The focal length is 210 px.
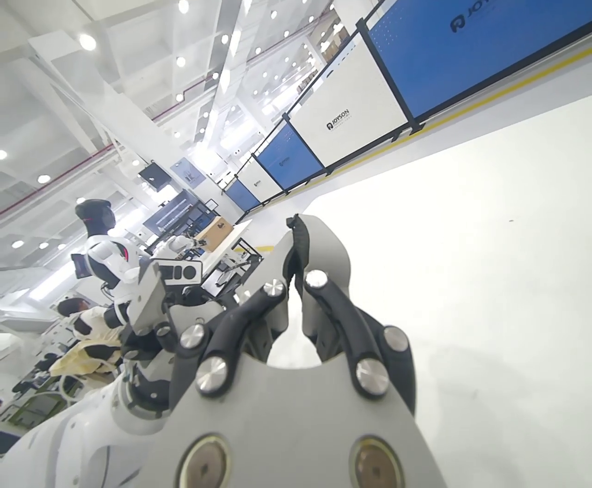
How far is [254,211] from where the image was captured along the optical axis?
5138 millimetres

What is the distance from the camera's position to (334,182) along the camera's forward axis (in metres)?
2.906

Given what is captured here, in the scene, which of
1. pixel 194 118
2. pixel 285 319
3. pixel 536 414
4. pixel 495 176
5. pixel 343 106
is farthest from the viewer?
pixel 194 118

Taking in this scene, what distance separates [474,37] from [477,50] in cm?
10.1

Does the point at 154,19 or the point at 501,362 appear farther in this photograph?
the point at 154,19

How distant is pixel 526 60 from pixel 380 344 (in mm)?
2649

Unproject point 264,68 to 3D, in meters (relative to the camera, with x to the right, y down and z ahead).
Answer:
(-1.202, -4.072, 5.228)

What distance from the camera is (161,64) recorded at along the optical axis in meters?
3.668

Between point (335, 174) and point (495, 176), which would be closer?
point (495, 176)

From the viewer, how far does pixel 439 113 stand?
2134 millimetres

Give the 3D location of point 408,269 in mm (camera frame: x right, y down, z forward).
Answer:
(130, 55, 275)

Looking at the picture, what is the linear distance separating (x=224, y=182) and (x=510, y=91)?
5.246 meters

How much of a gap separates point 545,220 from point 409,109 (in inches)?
98.82

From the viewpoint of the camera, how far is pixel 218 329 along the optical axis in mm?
71

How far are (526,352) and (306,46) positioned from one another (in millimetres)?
7160

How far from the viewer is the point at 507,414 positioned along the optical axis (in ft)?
0.449

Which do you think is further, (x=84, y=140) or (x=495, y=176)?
(x=84, y=140)

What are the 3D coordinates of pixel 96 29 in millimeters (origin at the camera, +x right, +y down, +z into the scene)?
(-2853, -2652, 2694)

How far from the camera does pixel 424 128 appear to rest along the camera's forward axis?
7.208 ft

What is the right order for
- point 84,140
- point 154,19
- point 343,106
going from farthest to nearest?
point 84,140, point 154,19, point 343,106

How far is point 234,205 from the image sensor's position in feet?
16.791

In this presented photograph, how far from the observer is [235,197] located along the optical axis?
514.6 centimetres

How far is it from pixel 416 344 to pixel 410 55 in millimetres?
2558
